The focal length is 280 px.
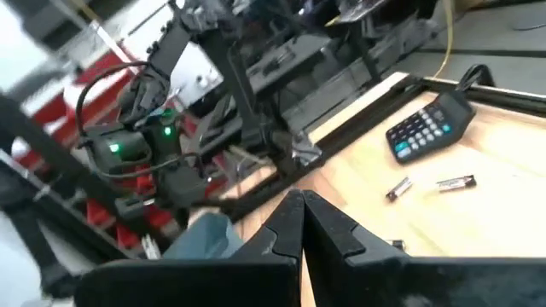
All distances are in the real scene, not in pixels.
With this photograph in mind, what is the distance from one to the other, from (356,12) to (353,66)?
141.4cm

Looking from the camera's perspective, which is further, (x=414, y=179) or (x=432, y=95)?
(x=432, y=95)

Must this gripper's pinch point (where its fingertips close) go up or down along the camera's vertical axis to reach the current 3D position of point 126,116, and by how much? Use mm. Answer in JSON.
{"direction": "up", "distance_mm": 75}

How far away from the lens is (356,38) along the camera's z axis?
2595 millimetres

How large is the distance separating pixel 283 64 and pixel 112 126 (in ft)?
2.664

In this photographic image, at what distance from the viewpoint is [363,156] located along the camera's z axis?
58.6cm

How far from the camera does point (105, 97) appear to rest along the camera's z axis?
202.3 cm

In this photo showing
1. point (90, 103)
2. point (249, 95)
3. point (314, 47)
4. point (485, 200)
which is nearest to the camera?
point (485, 200)

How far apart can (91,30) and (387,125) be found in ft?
8.553

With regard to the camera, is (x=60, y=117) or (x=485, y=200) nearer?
(x=485, y=200)

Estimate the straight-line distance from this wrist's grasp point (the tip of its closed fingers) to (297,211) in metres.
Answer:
0.027

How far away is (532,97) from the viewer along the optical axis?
1.388 feet

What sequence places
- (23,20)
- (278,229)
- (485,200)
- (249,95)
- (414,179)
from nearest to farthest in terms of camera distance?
(278,229), (485,200), (414,179), (249,95), (23,20)

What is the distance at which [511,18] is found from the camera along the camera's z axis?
2.353 meters

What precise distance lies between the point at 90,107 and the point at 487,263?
2457 mm

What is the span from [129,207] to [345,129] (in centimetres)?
49.7

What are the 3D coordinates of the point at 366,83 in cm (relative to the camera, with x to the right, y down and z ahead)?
(100.8, -80.1, 315.5)

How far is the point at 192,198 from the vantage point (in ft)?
1.474

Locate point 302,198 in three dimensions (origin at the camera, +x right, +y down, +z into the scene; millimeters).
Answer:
(8, 15, 96)

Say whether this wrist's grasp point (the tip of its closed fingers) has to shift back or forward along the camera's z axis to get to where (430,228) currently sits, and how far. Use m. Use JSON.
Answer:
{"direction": "forward", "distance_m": 0.267}

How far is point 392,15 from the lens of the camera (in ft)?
9.679

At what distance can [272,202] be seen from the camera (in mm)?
651

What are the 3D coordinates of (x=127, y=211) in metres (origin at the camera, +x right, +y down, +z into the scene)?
(-0.234, 0.090, 0.427)

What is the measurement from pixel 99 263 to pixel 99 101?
4.860 feet

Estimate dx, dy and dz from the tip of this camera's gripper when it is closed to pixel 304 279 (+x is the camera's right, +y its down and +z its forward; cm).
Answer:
(3.1, 17.7, 32.1)

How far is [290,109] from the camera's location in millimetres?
3666
